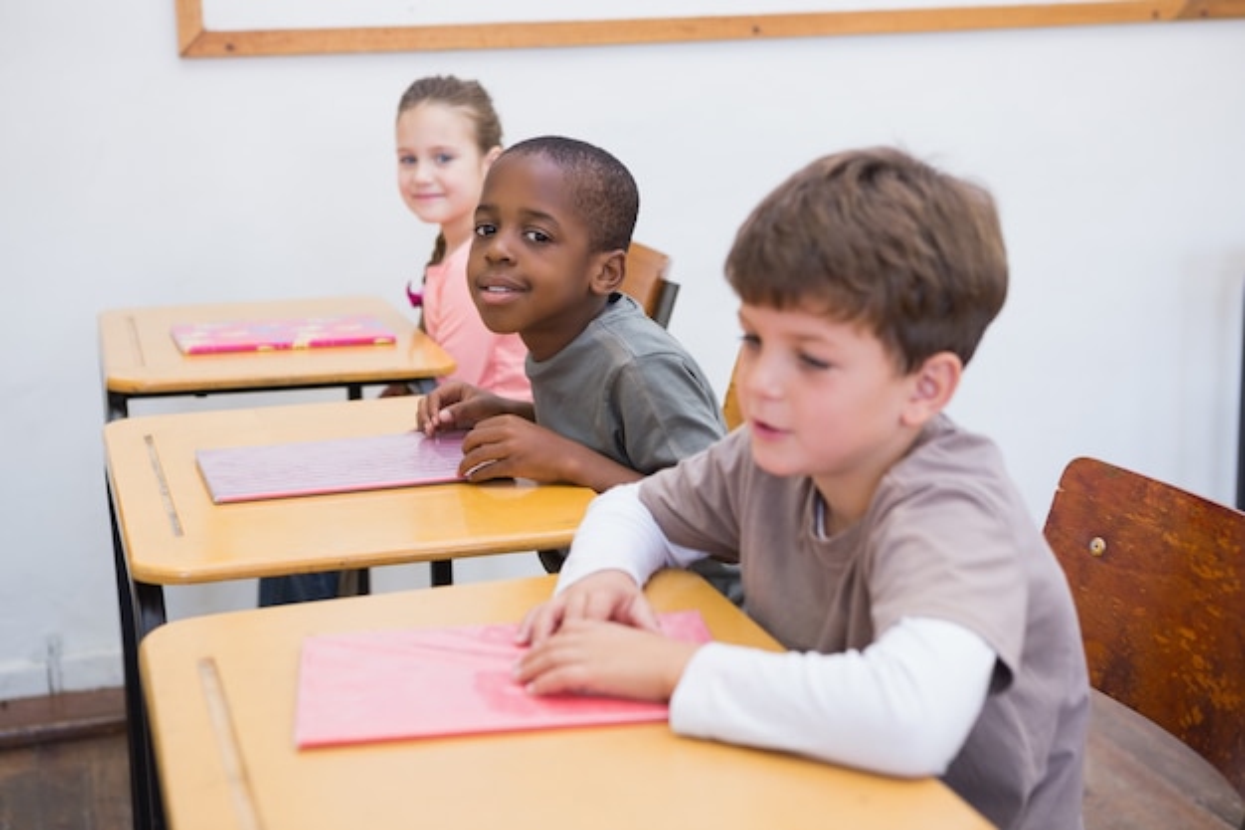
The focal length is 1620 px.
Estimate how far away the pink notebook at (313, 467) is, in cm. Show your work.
Opposite edges: (203, 478), (463, 456)
Real size ≈ 29.2 cm
Apparent size = √((463 − 203)² + (478 − 456)²) = 261 px
Distance = focal length × real size / apparent size = 1620 × 29.2 / 261 = 181.2 cm
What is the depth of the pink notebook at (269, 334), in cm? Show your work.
Opposite edges: (173, 340), (391, 329)
Real size ≈ 34.9 cm
Apparent size = √((391 − 173)² + (340 − 329)²) = 218 px
Distance = focal length × real size / apparent size = 1620 × 34.9 / 218 = 259.3 cm
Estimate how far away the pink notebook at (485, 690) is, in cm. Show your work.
Opposite edges: (299, 669), (711, 637)
Real size ≈ 28.9 cm
Apparent size = √((711 − 299)² + (669 − 637)²) = 413 px
Distance = focal length × real size / apparent size = 1620 × 28.9 / 413 = 113.4 cm
